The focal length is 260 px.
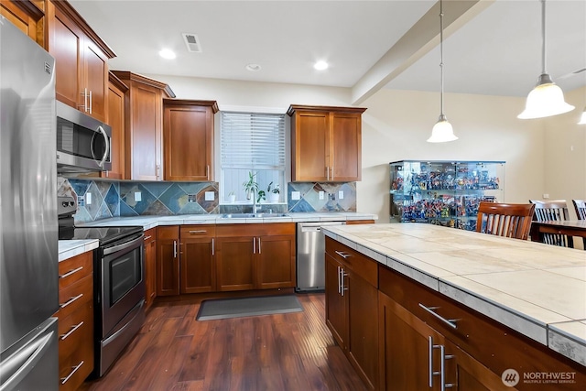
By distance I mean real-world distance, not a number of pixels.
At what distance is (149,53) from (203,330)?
9.51ft

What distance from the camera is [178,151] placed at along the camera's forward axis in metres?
3.13

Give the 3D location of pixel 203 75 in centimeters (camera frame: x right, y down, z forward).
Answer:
(-117, -157, 342)

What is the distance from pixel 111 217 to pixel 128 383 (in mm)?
2006

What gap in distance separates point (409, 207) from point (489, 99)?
2.49 m

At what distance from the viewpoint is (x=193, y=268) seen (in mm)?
2875

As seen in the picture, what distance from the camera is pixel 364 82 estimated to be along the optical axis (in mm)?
3418

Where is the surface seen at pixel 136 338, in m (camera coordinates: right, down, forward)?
(-1.30, 1.19, 2.18)

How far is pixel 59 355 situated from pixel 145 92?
8.25 feet

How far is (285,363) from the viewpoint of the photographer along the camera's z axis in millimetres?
1831

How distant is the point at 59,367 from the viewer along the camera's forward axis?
1.29 meters

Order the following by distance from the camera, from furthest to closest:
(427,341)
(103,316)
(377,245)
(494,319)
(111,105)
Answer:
(111,105)
(103,316)
(377,245)
(427,341)
(494,319)

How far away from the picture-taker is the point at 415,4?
2113 mm

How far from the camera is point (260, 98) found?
3.63 meters

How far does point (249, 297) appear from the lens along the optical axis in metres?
3.02

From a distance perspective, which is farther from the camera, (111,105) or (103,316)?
(111,105)

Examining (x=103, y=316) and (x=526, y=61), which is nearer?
(x=103, y=316)

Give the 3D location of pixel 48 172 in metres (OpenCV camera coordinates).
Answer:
(-1.00, -0.09, 1.06)

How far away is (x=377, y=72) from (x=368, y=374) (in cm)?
300

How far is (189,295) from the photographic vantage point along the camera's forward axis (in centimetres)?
295

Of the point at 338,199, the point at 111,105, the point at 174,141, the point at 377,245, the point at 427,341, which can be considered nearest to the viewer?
the point at 427,341

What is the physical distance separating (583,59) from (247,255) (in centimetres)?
471

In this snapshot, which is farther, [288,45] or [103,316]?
[288,45]
